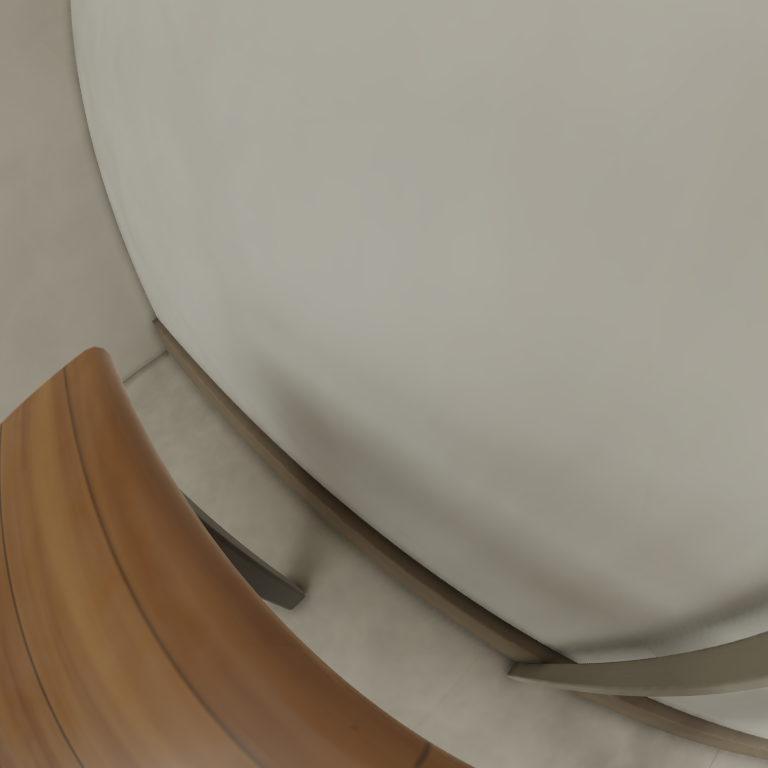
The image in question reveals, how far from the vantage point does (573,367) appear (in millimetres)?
159

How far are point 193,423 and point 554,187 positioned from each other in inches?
48.94

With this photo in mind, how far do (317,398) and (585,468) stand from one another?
0.320 metres

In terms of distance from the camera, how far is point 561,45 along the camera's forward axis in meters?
0.069

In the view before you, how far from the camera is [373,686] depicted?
1.787ft

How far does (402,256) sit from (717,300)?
168 millimetres

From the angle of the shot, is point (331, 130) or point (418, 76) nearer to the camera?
point (418, 76)

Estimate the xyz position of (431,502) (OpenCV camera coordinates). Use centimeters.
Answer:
(5.5, 13.8, 38.0)

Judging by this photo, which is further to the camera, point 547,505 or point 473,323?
point 547,505

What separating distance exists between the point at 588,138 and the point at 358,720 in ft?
0.745

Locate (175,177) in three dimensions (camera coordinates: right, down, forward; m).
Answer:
(-0.286, -0.283, 0.349)

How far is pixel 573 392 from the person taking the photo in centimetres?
16.7

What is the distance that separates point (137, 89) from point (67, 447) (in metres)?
0.527

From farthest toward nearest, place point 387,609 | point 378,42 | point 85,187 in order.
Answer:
point 85,187 > point 387,609 > point 378,42

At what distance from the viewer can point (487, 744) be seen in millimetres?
419

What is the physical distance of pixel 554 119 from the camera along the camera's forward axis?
9.4cm

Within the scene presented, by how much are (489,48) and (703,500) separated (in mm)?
254

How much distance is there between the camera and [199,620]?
0.097 meters

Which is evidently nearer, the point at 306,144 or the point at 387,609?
the point at 306,144

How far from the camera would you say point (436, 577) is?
572 millimetres

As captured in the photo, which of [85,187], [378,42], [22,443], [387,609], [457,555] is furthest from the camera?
[85,187]

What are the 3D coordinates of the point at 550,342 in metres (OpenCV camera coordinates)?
(0.085, -0.021, 0.161)

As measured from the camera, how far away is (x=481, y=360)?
0.203m
